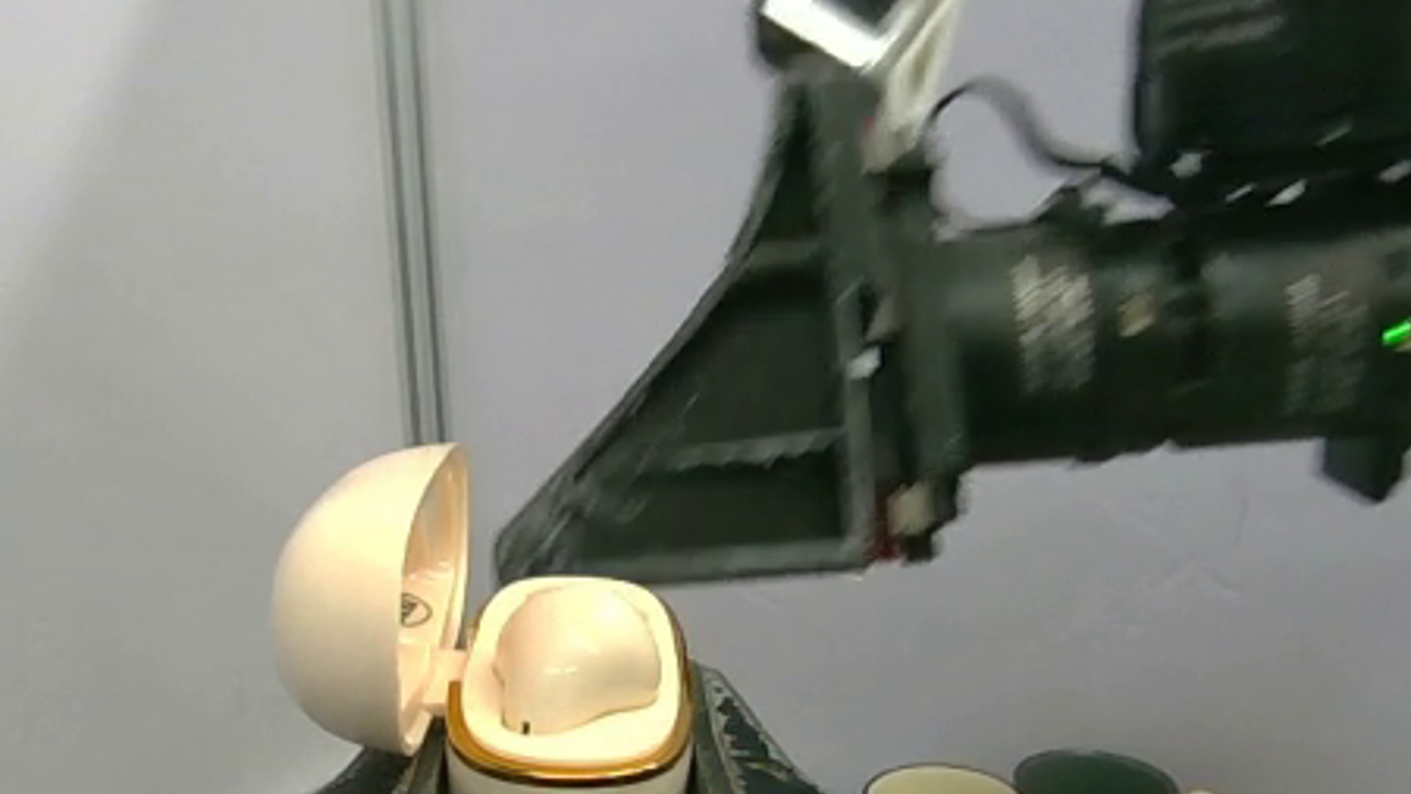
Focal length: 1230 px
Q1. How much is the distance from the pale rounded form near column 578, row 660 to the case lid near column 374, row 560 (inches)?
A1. Around 0.8 in, point to point.

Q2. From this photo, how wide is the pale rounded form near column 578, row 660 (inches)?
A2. Somewhere near 0.6 in.

